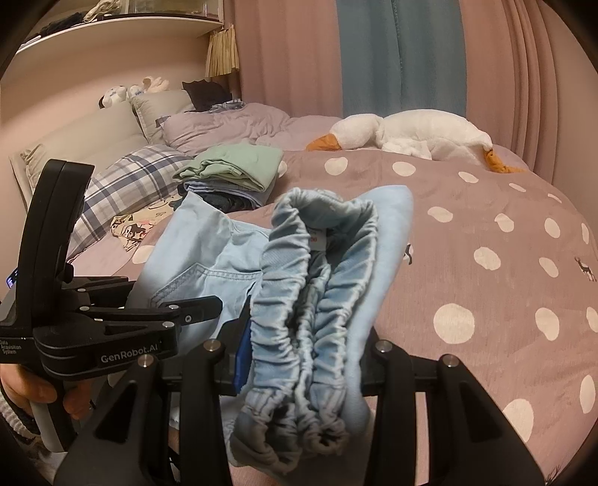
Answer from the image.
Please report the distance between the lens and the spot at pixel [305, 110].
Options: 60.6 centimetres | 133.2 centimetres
133.2 centimetres
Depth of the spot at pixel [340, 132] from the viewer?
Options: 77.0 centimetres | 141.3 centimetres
77.0 centimetres
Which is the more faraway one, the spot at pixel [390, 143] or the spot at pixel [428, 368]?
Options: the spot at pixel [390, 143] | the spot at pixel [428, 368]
the spot at pixel [390, 143]
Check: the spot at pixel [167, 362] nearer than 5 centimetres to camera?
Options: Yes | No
No
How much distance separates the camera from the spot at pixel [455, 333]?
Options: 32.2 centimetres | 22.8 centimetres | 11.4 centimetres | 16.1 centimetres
22.8 centimetres
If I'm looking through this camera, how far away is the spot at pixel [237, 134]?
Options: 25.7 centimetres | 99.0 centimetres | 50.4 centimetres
99.0 centimetres
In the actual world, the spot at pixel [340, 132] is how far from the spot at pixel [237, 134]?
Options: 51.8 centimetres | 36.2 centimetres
51.8 centimetres
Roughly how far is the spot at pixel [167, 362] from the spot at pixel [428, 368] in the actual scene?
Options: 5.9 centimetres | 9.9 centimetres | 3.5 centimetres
9.9 centimetres
